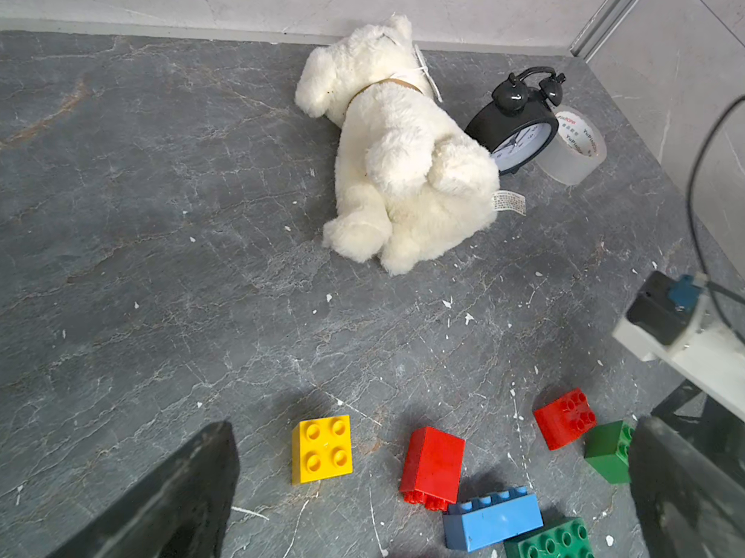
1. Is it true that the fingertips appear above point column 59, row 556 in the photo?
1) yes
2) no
1
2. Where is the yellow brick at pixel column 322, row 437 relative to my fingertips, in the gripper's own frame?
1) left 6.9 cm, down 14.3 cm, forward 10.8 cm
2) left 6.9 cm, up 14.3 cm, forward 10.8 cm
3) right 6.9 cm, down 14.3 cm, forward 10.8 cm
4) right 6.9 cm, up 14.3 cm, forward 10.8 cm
1
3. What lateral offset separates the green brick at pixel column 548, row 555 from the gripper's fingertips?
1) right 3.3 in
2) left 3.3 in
1
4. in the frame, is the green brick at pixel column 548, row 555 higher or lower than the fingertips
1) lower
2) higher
1
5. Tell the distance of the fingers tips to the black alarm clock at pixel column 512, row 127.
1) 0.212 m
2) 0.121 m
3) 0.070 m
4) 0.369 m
4
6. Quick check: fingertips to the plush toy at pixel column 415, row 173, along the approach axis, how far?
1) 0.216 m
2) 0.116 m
1
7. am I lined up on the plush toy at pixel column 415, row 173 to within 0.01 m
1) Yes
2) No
2
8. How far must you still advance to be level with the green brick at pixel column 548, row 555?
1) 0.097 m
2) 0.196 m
1
